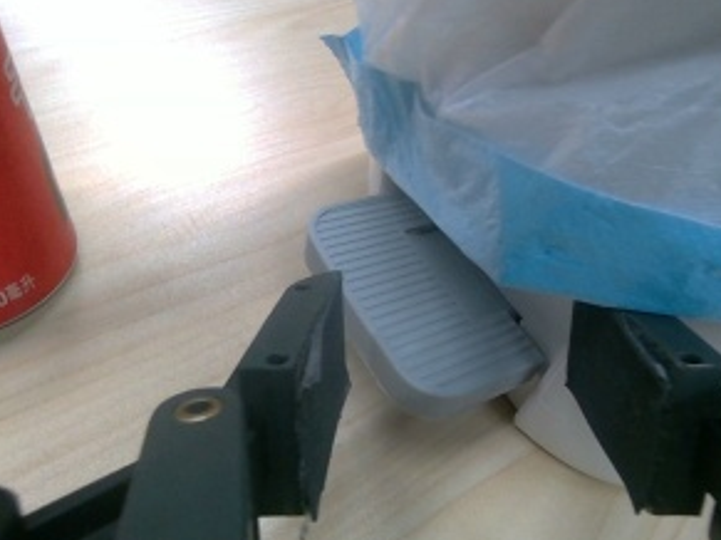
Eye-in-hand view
1. What's the depth to the grey pedal at [419, 305], in m? Answer in a sentence.
I'd say 0.128 metres.
2. For the point at [680, 409] and the point at [469, 360], whose distance to the camera is larger? Answer in a sentence.
The point at [469, 360] is further away.
3. I need to know if the point at [174, 33] is closer than 0.6 metres to the camera. True or false?
True.
4. Say whether the point at [149, 318] is located less than 0.3 metres from the camera that shot this. True or false?
True.
5. Could you estimate how far the point at [358, 286] is from the camera, in m? Answer in a sentence.
It's about 0.133 metres away.
6. Is it more than 0.38 metres from the camera to the point at [194, 179]? True or false?
False.
